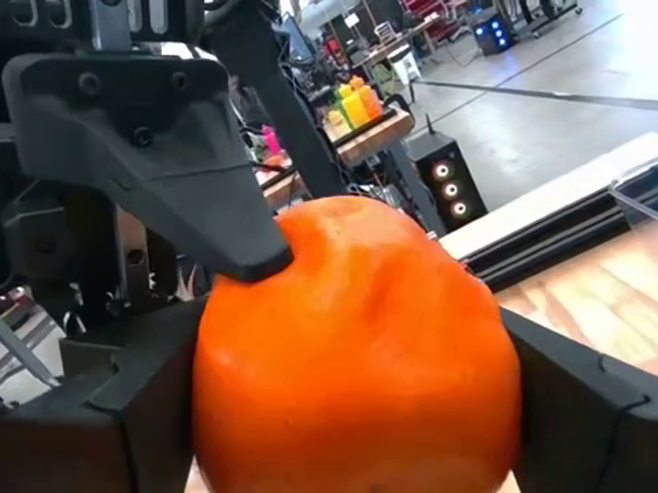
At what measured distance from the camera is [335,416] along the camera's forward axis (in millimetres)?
69

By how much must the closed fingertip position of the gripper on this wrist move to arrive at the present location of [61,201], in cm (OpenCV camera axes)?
(-8.2, -3.1, 1.5)

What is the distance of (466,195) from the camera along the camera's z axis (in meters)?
2.389

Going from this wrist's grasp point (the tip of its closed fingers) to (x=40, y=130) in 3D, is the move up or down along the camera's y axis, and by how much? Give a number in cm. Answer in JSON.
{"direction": "up", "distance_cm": 4.7}

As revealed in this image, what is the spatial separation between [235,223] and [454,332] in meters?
0.051

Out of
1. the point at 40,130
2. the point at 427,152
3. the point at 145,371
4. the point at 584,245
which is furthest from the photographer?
the point at 427,152

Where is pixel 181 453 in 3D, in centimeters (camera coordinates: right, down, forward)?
(-2.7, 3.8, 8.1)

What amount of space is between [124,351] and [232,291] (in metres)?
0.023

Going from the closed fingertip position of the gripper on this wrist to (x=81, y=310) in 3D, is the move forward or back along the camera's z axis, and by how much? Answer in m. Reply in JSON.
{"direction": "forward", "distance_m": 0.027}

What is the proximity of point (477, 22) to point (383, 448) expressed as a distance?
6297 mm

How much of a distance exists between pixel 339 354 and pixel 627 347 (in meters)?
0.390

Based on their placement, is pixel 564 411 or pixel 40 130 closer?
pixel 564 411

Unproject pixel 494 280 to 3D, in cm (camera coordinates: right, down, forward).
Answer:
(18.6, 3.8, 51.5)

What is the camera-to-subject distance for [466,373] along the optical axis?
0.244 ft

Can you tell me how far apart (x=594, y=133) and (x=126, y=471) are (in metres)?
3.091

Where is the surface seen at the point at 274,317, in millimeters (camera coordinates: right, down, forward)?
(-10, 12, 77)

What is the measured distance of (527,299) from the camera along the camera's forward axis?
48.3cm

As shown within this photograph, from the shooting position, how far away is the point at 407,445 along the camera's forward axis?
0.071 m

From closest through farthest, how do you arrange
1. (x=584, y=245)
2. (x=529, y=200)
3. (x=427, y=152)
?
(x=584, y=245) → (x=529, y=200) → (x=427, y=152)

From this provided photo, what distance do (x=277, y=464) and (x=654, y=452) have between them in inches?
2.01

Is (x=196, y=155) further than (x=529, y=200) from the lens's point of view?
No

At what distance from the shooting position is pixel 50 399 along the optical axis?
2.33 inches

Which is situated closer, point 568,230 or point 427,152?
point 568,230

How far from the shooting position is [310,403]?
69mm

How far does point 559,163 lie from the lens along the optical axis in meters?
2.553

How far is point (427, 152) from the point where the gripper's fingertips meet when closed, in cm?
235.5

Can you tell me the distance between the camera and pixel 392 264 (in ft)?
0.269
